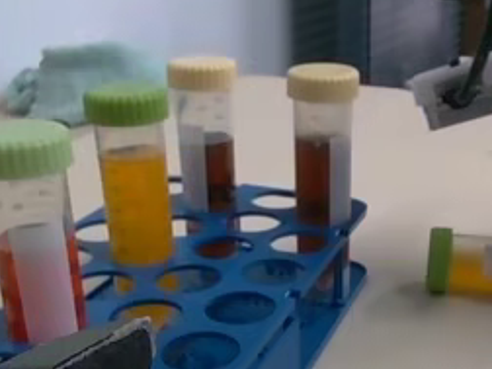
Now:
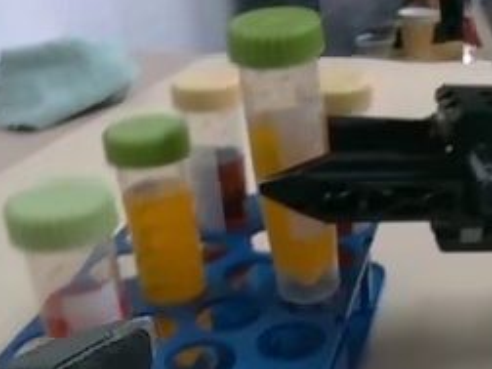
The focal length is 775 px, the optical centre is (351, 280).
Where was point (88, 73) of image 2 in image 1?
[125, 76]
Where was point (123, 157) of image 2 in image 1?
[100, 115]
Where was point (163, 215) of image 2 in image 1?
[134, 175]
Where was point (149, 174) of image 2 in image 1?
[127, 137]
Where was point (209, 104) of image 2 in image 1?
[202, 84]
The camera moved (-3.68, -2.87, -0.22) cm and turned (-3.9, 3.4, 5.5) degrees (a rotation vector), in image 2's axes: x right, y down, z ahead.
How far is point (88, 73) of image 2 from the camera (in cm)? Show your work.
Match in image 1: (125, 76)
Lens distortion: small
With the camera's turn undone = (125, 76) rotated by (3.9, -3.4, -5.5) degrees = (47, 40)
Disparity in x = 47 - 88 = -41 px
Pixels from centre = 47 - 351 = -304 px
Depth = (focal length × move right - pixels from centre × move ahead) / disparity = (775 × (-3.68) - (-304) × (-0.22)) / (-41) = (-2852 - 66.88) / (-41) = -2918.88 / (-41) = 71.2 cm
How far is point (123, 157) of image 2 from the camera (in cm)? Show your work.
Match in image 1: (100, 115)
Lens distortion: small
With the camera's turn undone = (100, 115) rotated by (3.9, -3.4, -5.5) degrees = (26, 83)
Disparity in x = 26 - 123 = -97 px
Pixels from centre = 26 - 351 = -325 px
Depth = (focal length × move right - pixels from centre × move ahead) / disparity = (775 × (-3.68) - (-325) × (-0.22)) / (-97) = (-2852 - 71.5) / (-97) = -2923.5 / (-97) = 30.1 cm
